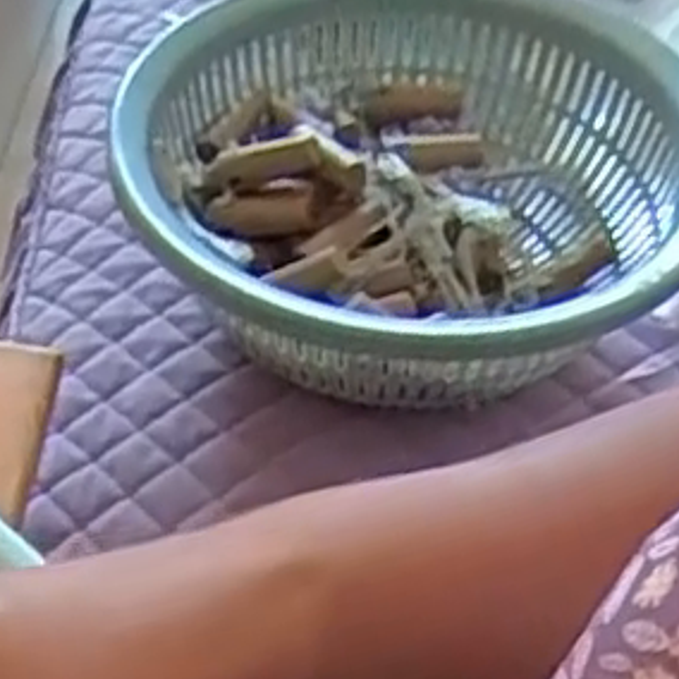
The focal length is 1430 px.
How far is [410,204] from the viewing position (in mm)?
705

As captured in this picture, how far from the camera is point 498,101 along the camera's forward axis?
798 millimetres

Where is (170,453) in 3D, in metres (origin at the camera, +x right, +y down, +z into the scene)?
(-0.082, 0.055, 0.691)

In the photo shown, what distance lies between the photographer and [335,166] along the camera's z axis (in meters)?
0.700

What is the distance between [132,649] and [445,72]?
568 millimetres

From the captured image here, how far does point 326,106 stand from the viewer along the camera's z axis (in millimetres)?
765

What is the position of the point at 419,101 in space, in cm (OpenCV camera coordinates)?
(4.0, -12.4, 79.3)

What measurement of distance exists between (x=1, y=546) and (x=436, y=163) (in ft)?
1.234

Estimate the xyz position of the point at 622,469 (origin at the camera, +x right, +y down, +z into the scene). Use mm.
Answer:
(73, 35, 383)

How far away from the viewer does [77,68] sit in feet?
3.276

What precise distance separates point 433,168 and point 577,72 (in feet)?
0.345

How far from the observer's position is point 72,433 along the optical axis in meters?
0.703

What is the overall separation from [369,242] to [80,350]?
16.8cm

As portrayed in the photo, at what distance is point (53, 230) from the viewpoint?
32.89 inches

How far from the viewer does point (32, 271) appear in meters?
0.822

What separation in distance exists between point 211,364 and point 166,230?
11.1 cm

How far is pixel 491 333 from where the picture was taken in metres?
0.601

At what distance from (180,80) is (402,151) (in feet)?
0.401
